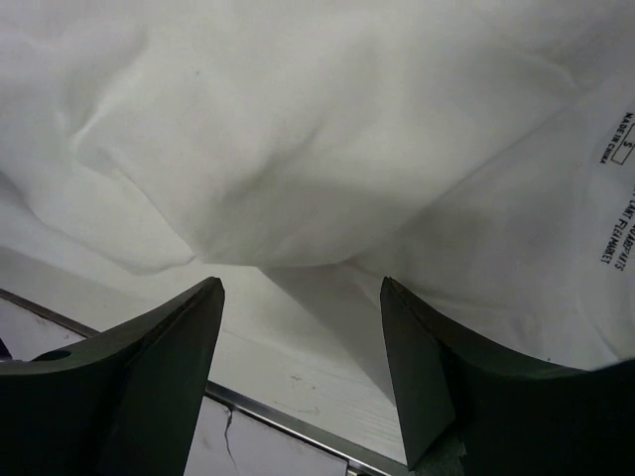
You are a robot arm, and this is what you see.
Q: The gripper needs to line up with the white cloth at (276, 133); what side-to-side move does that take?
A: Left: 0.4 inches
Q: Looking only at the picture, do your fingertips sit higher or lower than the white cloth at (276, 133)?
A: Lower
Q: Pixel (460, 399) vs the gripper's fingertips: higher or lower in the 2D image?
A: Lower
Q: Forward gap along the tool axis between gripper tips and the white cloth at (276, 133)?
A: 1.8 inches
